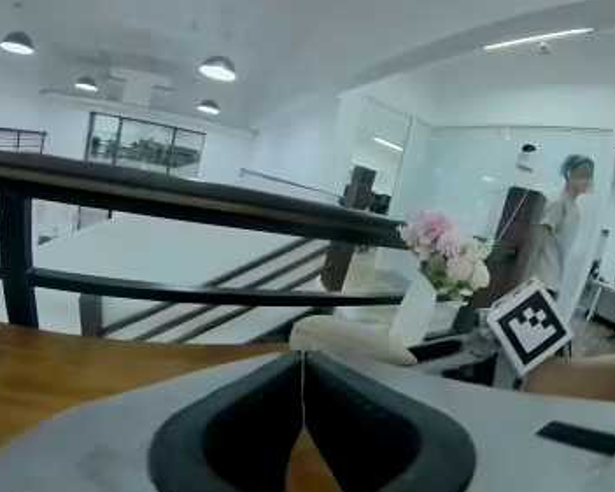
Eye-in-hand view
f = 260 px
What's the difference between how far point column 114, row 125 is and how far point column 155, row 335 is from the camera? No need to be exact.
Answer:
3.1m, approximately.
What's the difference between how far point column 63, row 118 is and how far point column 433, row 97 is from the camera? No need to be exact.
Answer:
1.1m, approximately.
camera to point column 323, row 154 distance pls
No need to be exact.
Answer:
Estimated at 3.2m.
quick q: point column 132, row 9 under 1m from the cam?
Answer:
No.
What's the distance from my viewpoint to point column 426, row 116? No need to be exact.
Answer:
Somewhere near 3.4m.
